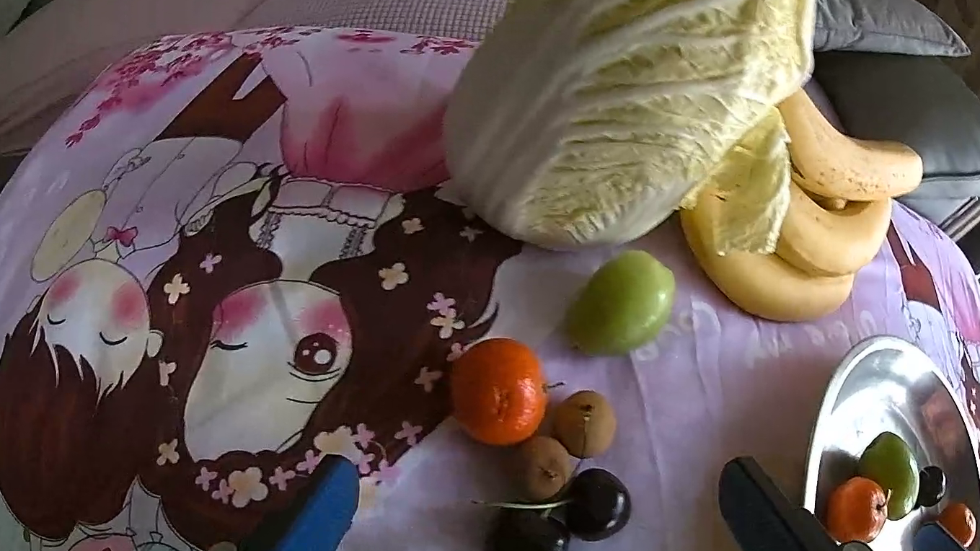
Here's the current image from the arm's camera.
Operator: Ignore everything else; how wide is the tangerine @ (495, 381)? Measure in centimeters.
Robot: 3.4
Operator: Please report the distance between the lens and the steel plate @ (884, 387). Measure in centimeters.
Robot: 22.5
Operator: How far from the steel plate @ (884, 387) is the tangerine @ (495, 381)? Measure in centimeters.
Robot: 25.6
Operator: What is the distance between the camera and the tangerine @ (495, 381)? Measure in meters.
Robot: 0.151
